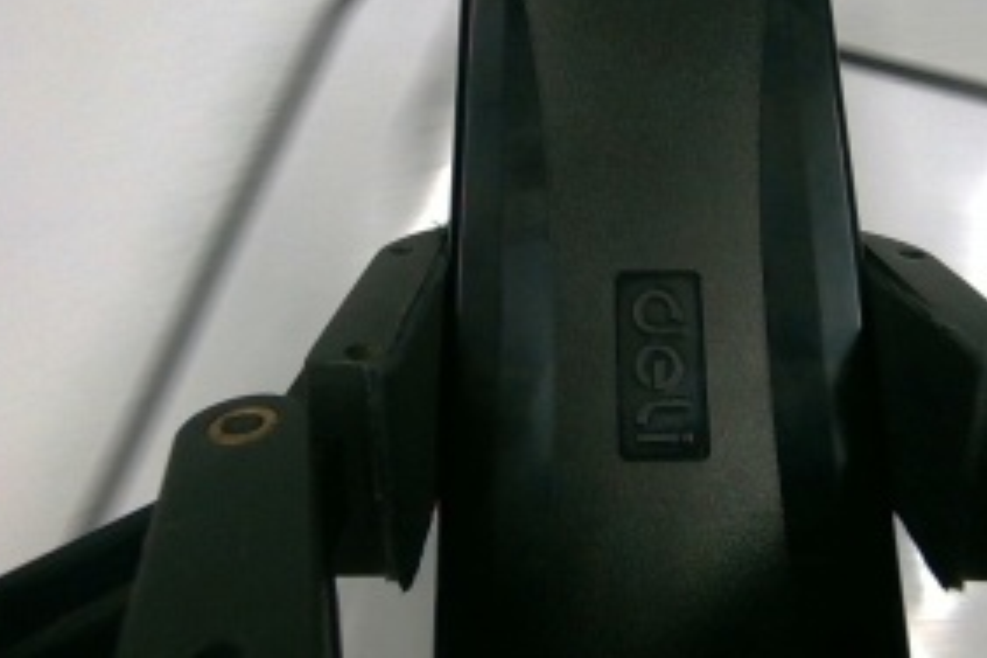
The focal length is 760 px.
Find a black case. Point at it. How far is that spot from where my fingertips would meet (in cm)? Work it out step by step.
Where the fingertips would meet: at (646, 288), depth ≈ 11.4 cm
Black case: at (666, 512), depth ≈ 7.6 cm
Ahead = object depth - fingertip depth = 7.6 - 11.4 = -3.8 cm
Right of the fingertips ≈ -0.1 cm
Down from the fingertips ≈ 2.0 cm
Total distance = sqrt(ahead^2 + right^2 + down^2) = sqrt((-3.8)^2 + (-0.1)^2 + 2.0^2) = 4.3 cm
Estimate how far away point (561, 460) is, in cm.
7.7
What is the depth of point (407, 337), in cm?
7.1
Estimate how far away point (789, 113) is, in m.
0.09
